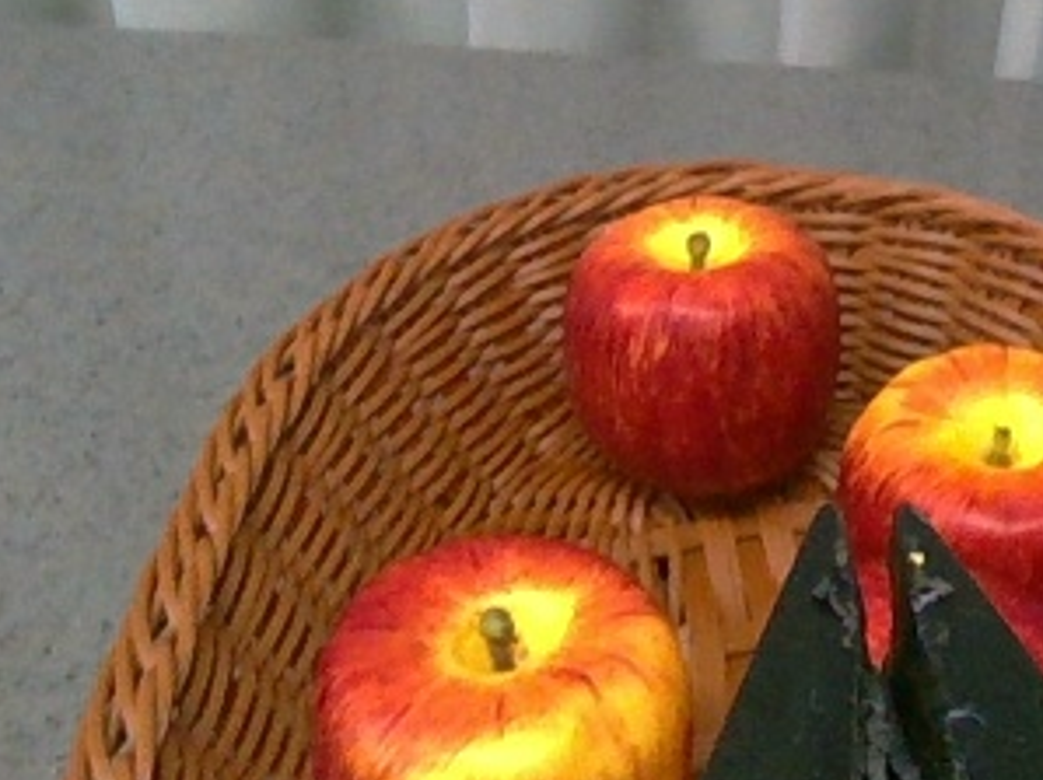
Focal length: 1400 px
[request] If the goal is to get the apple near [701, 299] farther from the photo's vertical midline, should I tap its right or left side?
A: right B: left
[reply] B: left
[request] If this photo were cropped to just its left half, would most of the apple survive the crop?
A: yes B: no
[reply] B: no
